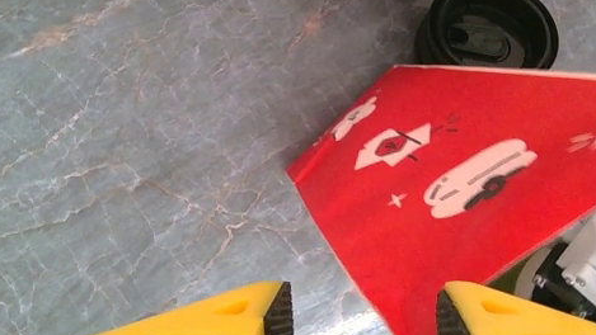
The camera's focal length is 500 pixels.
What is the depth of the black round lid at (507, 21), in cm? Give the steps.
Actual size ≈ 9.5 cm
Endpoints: (424, 18), (556, 24)
Apparent size = √((556 - 424)² + (24 - 18)²) = 132 px
Distance = focal length × actual size / apparent size = 500 × 9.5 / 132 = 36.0 cm
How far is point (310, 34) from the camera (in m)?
0.356
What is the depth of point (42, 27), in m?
0.300
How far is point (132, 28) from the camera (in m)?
0.317
